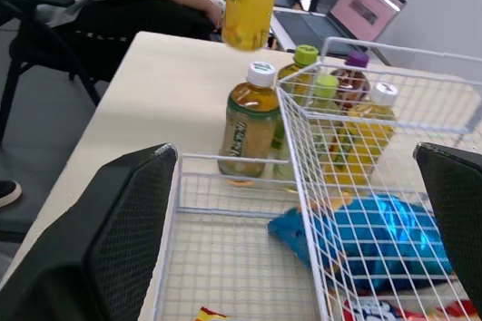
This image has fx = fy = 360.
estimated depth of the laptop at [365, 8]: 46.1 in
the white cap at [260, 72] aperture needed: 1.2 in
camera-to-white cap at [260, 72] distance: 14.5 in
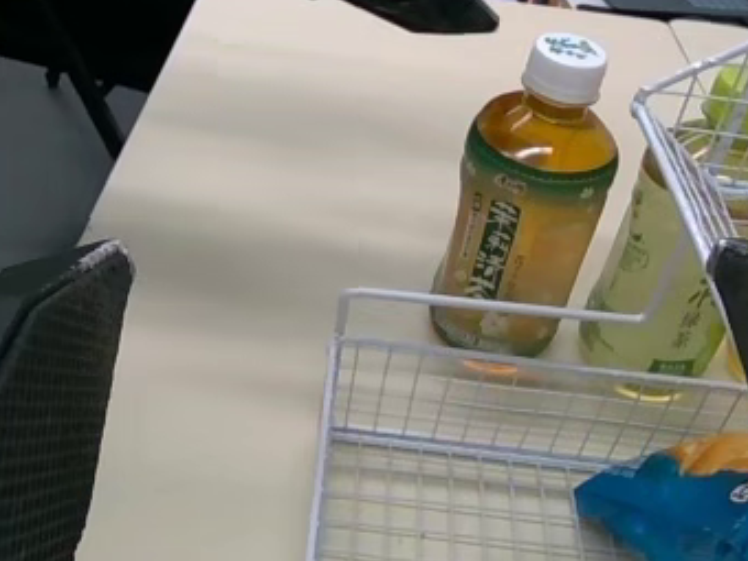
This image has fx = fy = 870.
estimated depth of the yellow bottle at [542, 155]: 13.1 in
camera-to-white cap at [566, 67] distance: 12.5 in
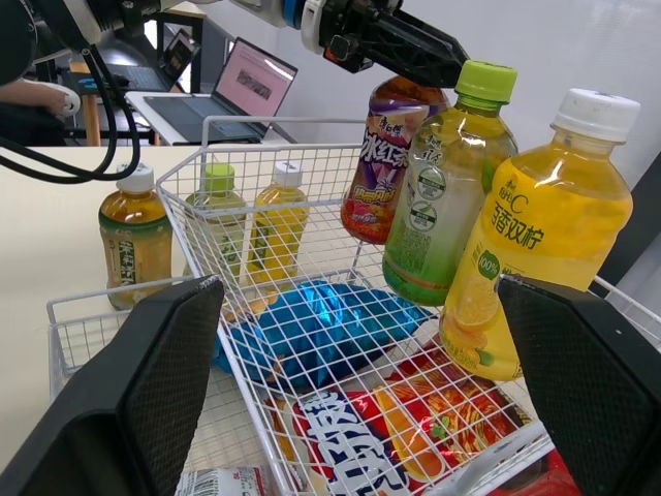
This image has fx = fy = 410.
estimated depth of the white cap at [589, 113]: 6.5 in
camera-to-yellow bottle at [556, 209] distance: 6.8 in
